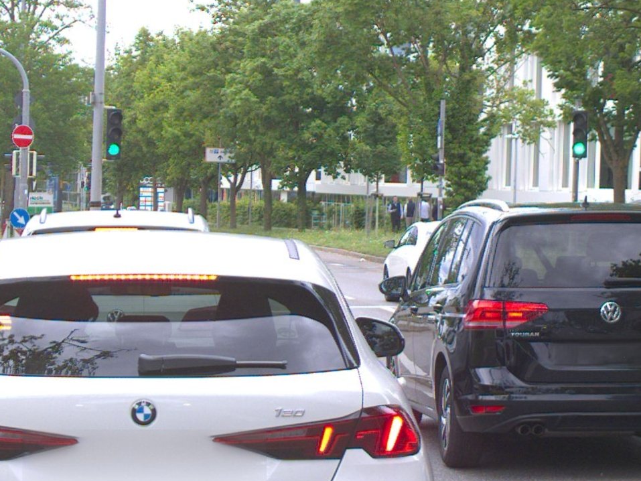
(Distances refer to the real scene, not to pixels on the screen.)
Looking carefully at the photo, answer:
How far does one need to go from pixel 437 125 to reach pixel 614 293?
61.9 meters

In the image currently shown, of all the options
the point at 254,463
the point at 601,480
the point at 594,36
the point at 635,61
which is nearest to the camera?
the point at 254,463

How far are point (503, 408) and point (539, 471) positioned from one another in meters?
1.27

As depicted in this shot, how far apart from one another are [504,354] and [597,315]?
1.85ft

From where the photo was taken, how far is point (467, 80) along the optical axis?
2551 inches

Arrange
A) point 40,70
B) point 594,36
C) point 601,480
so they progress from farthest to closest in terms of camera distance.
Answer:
1. point 40,70
2. point 594,36
3. point 601,480

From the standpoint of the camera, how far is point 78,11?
78662 millimetres

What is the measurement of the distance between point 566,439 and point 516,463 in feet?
1.00

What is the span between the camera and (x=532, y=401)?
12.8m

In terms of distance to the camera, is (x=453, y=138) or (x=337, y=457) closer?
(x=337, y=457)

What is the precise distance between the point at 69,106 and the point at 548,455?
174ft

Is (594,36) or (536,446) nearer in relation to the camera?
(536,446)

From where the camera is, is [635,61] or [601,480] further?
[635,61]

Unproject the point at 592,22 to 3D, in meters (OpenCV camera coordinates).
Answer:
(4.48, -3.57, 38.18)

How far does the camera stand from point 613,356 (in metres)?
12.8

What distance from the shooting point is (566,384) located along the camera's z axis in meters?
12.8

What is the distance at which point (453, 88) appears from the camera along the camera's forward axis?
65840 mm

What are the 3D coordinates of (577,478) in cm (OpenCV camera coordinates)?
(153, 141, 1380)

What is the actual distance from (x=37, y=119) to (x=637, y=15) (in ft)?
70.0

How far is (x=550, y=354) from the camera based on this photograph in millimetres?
12833

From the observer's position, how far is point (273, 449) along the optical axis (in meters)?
6.46

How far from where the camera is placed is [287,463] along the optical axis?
648 cm

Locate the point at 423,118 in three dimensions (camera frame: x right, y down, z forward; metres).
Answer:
(3.09, -3.65, 69.16)
